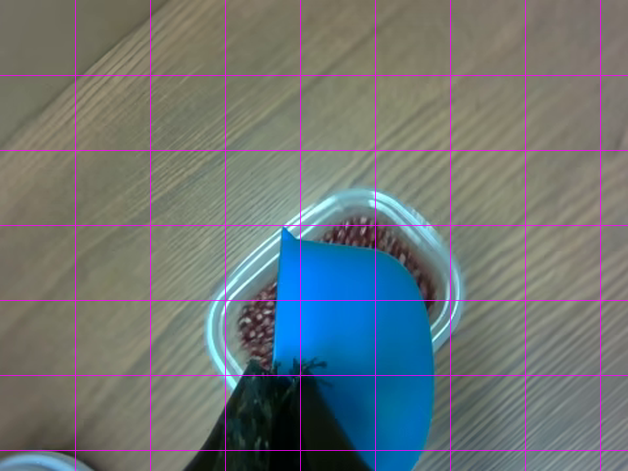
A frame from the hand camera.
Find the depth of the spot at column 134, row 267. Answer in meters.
0.363
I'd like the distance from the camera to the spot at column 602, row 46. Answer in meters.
0.350
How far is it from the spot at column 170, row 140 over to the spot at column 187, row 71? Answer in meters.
0.070
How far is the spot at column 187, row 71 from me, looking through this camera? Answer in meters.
0.392
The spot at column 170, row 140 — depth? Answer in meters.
0.381
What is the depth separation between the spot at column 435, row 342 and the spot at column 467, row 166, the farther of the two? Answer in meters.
0.082
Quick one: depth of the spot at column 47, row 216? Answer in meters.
0.382
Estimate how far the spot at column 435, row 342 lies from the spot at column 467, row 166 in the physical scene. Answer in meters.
0.153
